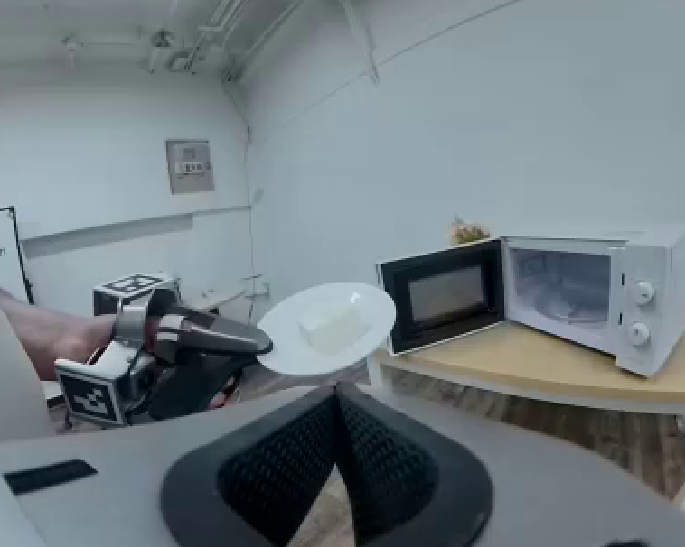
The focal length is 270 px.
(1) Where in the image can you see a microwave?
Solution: <572, 295>
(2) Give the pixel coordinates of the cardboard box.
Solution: no cardboard box in view
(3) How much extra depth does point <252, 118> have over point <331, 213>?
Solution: ~0.51 m
